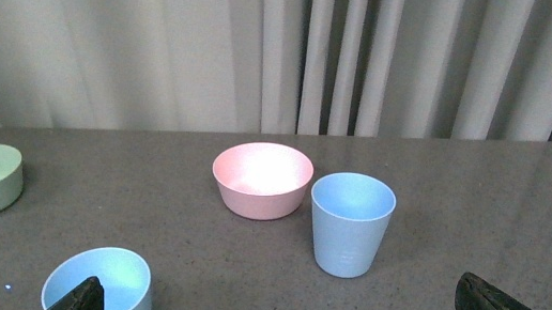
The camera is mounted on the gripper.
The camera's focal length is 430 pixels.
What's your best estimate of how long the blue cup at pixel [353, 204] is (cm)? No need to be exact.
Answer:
10 centimetres
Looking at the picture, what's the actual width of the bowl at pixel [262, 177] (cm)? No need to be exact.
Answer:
11 centimetres
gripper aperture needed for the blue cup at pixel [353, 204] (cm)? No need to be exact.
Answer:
7 centimetres
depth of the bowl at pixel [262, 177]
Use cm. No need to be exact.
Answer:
56 centimetres
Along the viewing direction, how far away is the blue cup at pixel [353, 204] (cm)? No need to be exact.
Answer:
44 centimetres
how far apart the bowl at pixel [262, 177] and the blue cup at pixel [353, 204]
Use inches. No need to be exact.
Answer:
6 inches
